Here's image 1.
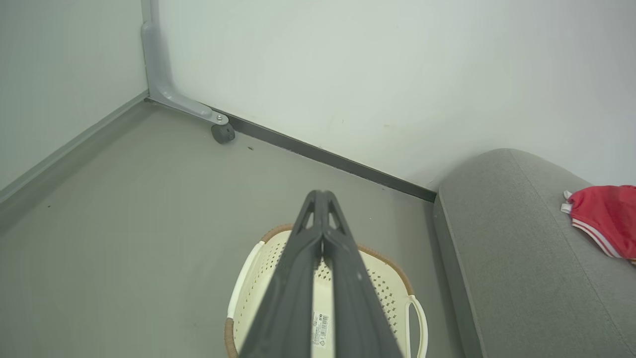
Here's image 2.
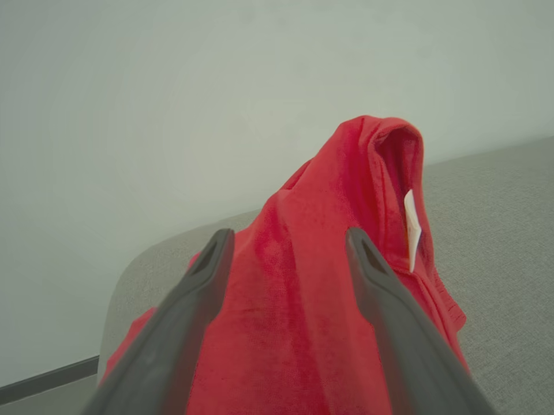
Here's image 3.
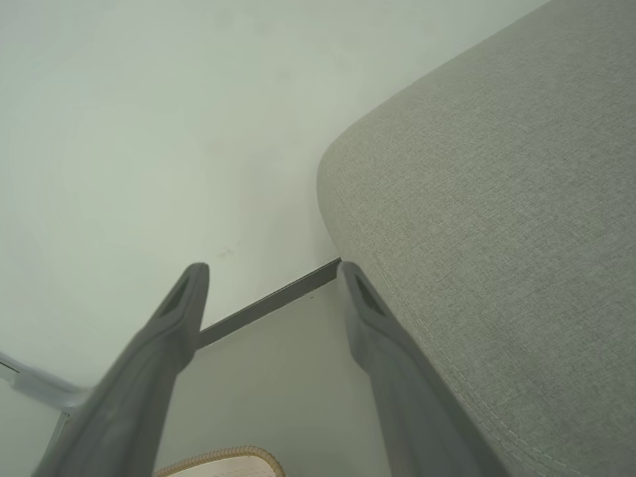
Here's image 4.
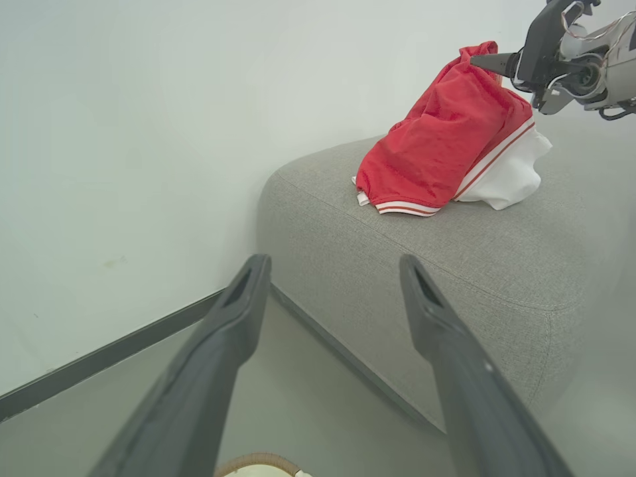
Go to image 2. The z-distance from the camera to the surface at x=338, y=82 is 42.9 cm.
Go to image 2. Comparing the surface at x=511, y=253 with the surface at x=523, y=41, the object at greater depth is the surface at x=523, y=41.
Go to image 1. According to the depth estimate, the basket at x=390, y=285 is 47.9 cm from the camera.
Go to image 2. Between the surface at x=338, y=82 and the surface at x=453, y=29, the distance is 19.1 cm.
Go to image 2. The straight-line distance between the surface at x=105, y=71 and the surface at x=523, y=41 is 62.6 cm.
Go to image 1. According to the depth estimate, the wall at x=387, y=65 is 57.1 cm from the camera.
